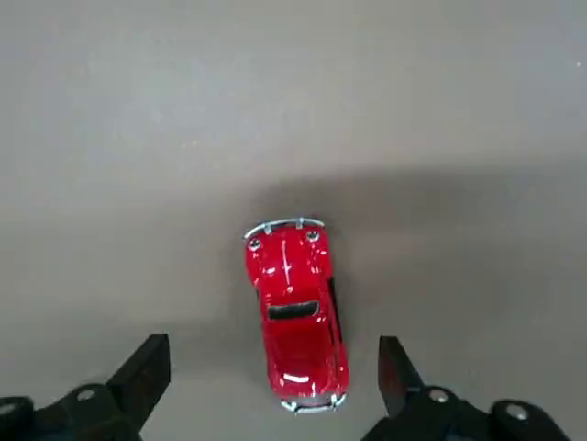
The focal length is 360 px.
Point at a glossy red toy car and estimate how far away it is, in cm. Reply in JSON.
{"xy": [286, 252], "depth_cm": 18.6}
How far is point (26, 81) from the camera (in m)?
0.197
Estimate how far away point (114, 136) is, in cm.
20.1
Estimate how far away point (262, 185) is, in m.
0.202
